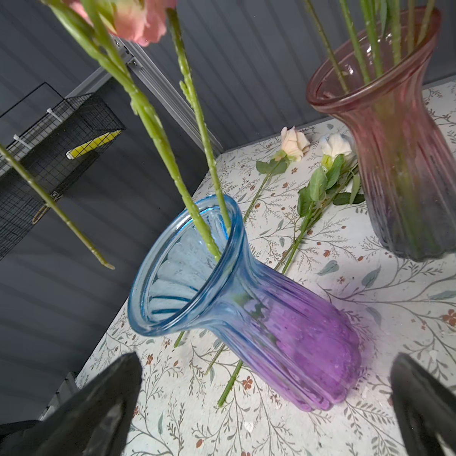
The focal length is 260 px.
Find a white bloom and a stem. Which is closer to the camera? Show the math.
White bloom: pixel (295, 143), depth ≈ 55.8 cm
Stem: pixel (340, 78), depth ≈ 22.7 cm
Comparison: 22.7 < 55.8
Closer: stem
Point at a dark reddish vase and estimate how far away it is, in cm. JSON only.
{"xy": [414, 186], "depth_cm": 23.1}
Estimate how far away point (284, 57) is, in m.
0.580
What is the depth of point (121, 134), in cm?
72.6
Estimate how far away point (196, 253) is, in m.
0.212
